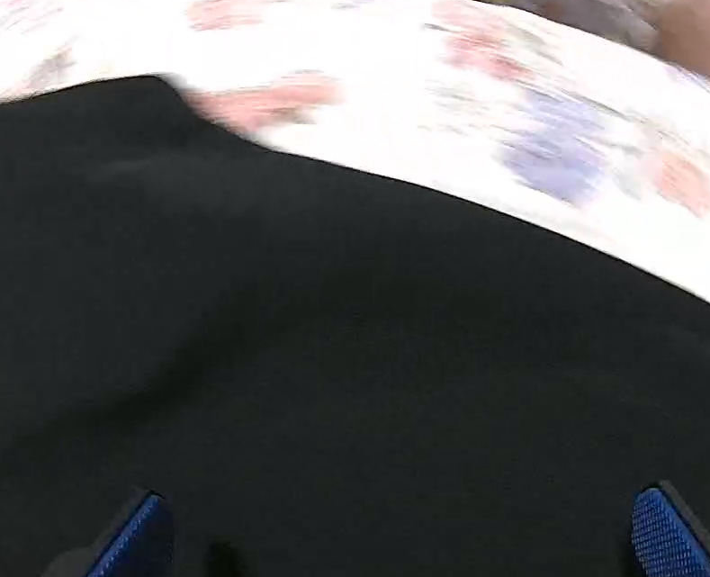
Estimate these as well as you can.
* **measured depth of the surface at (389,306):** 18 centimetres
* **the surface at (136,512) z distance from camera:** 9 centimetres
* **viewer distance to the surface at (514,108):** 30 centimetres
* **the surface at (58,130) observed depth:** 24 centimetres
* **the surface at (240,108) camera range:** 29 centimetres
* **the surface at (467,96) z-depth:** 30 centimetres
* **range to the surface at (598,125):** 29 centimetres
